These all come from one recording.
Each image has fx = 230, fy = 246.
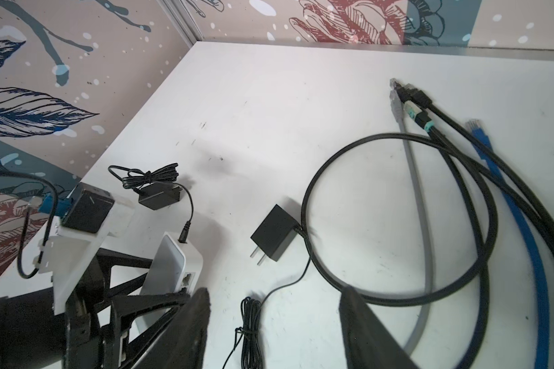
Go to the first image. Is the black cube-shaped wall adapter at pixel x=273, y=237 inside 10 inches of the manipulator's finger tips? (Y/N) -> Y
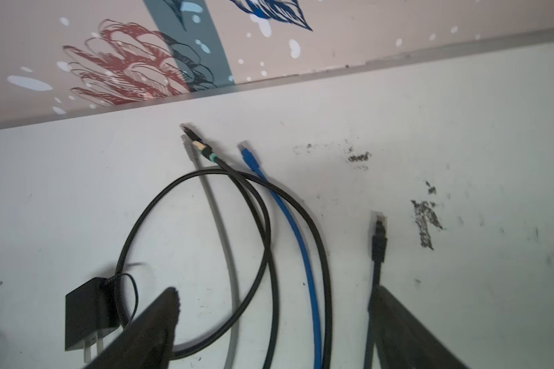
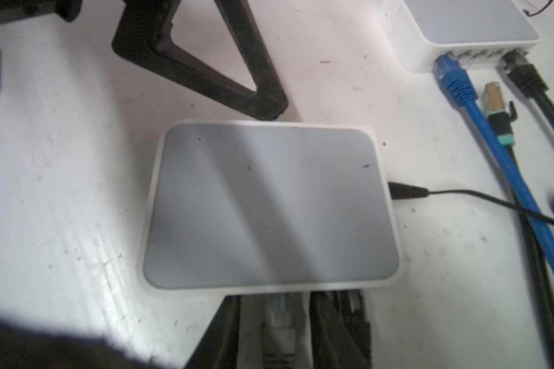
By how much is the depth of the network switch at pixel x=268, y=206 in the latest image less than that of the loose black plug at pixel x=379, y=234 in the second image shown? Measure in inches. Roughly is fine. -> 5
